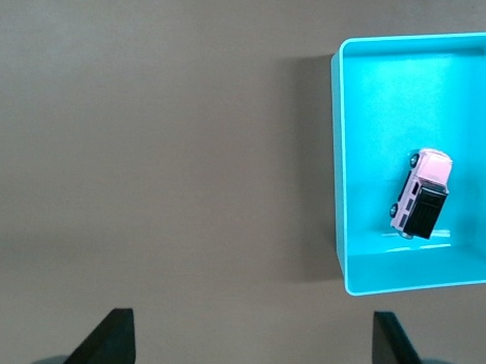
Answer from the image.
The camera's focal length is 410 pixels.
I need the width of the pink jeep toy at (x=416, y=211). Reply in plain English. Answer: To grasp the pink jeep toy at (x=416, y=211), the gripper must open about 5.7 centimetres.
